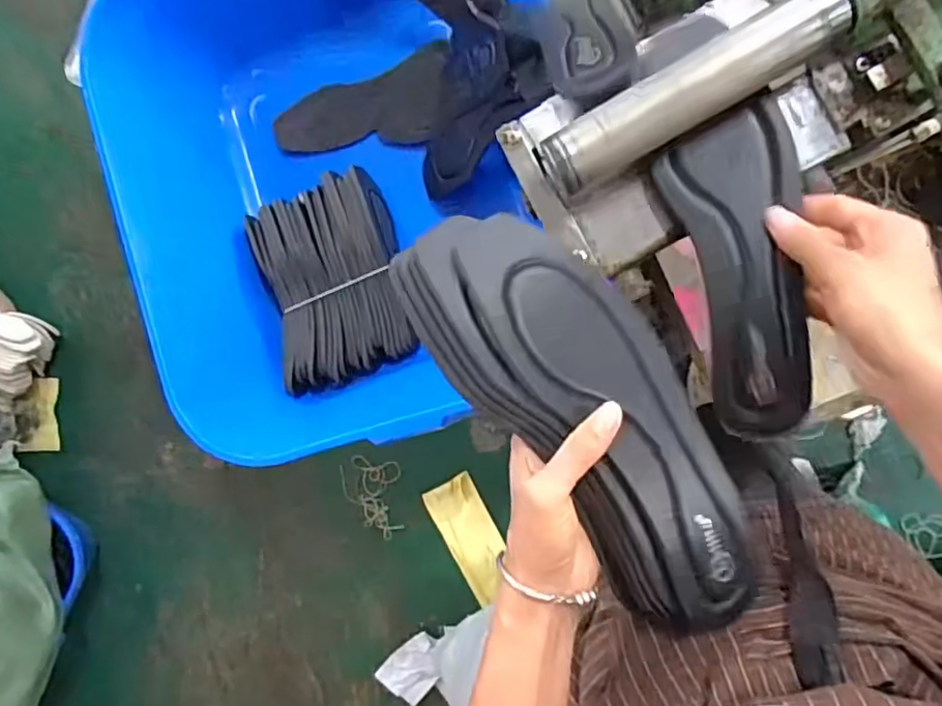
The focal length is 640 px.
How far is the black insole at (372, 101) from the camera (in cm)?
82.0
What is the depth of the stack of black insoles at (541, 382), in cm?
34.3
